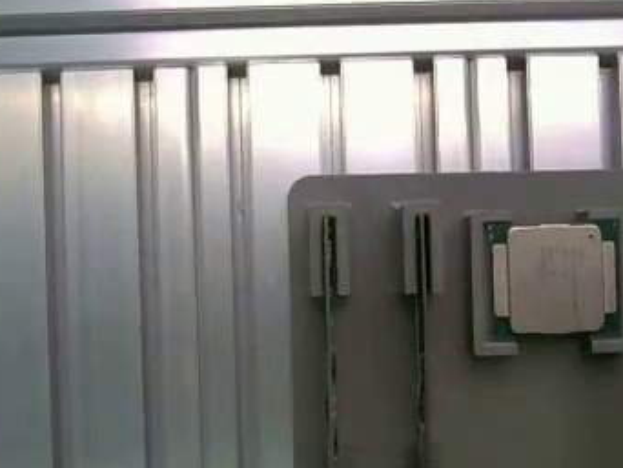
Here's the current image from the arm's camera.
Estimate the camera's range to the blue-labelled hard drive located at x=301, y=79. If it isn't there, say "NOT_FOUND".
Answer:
NOT_FOUND
Depth of pixel x=297, y=416 from the viewer?
Answer:
293 mm
Locate a processor chip and estimate the distance from the camera (mm). If it isn't there, say "NOT_FOUND".
Answer:
x=552, y=277, 281 mm
Locate a grey holder block with one point. If it isn't there, say "NOT_FOUND".
Answer:
x=541, y=448
